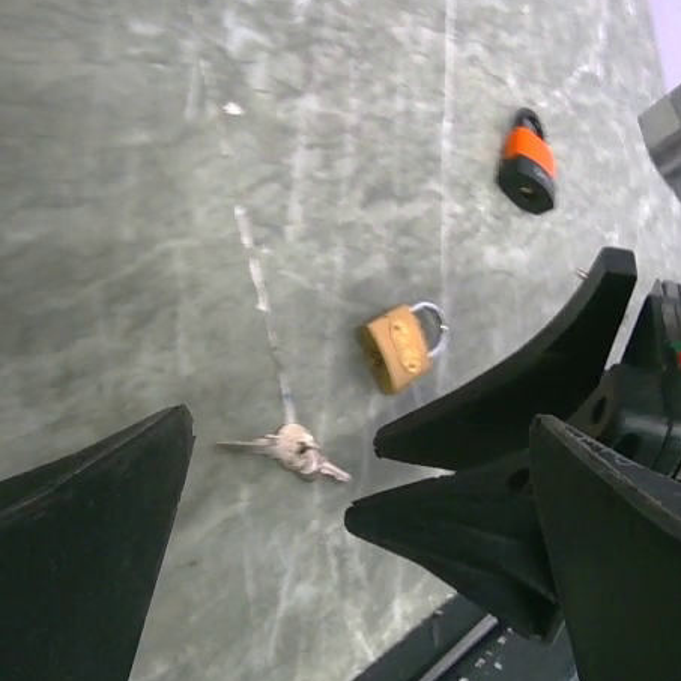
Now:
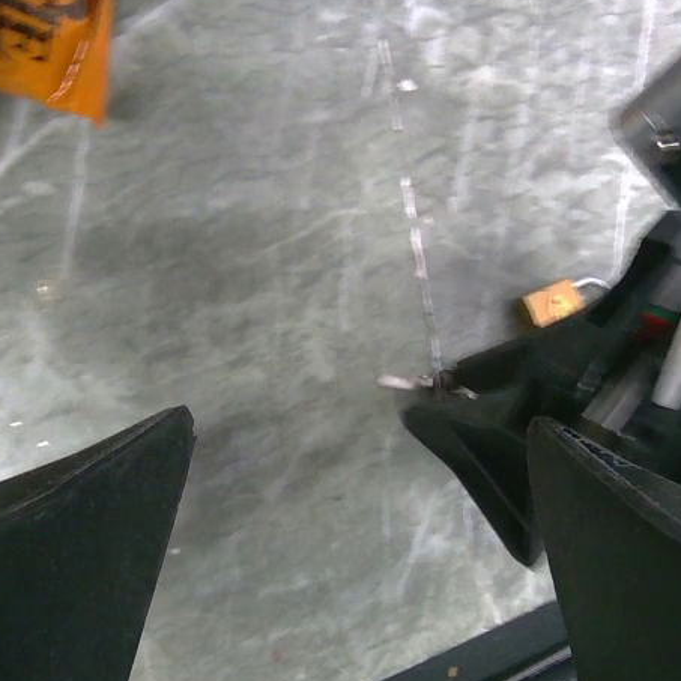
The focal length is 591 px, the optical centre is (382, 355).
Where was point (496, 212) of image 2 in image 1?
[332, 241]
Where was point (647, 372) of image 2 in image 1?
moved
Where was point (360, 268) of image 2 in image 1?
[197, 304]
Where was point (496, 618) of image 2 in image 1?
[370, 656]
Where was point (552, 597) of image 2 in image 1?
[421, 620]
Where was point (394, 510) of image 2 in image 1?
[257, 564]
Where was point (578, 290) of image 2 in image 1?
[415, 315]
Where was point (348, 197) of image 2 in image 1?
[177, 227]
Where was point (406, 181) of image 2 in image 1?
[240, 209]
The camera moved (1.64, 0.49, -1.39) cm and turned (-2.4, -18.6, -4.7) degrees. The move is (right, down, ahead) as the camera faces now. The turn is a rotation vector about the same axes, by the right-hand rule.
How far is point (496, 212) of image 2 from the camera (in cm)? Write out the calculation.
Match in image 1: (332, 241)
Lens distortion: small
Without the rotation = (332, 241) rotated by (2.4, 18.6, 4.7) degrees = (538, 215)
Disparity in x = 538 - 496 = 42 px
Pixels from centre = 538 - 382 = 156 px
Depth = (focal length × move right - pixels from centre × move ahead) / disparity = (591 × 1.64 - 156 × (-1.39)) / 42 = (969.24 - (-216.84)) / 42 = 1186.08 / 42 = 28.2 cm
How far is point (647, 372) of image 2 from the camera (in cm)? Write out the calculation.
Match in image 1: it moved, so can't triangulate
Depth by eye ≈ 14.4 cm
